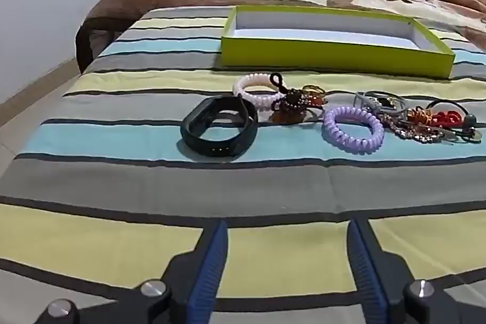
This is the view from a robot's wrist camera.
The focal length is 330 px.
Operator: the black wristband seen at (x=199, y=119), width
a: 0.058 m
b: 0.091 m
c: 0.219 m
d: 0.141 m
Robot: a: 0.058 m
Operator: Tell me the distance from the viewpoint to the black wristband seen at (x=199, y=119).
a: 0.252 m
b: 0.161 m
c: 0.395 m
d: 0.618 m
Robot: a: 0.252 m
